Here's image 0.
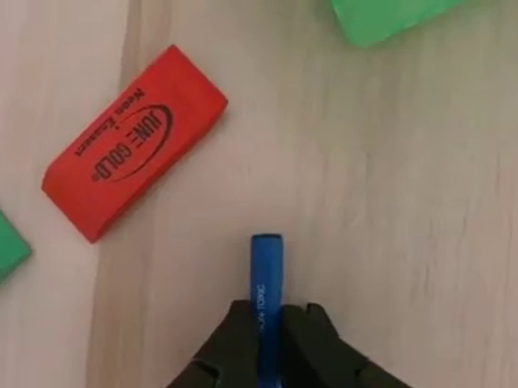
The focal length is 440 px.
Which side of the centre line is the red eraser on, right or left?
left
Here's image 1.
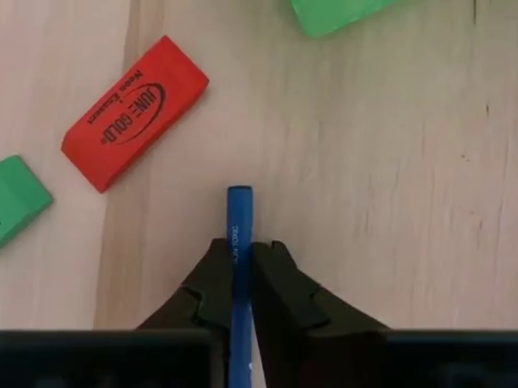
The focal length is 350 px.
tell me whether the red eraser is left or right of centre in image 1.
left
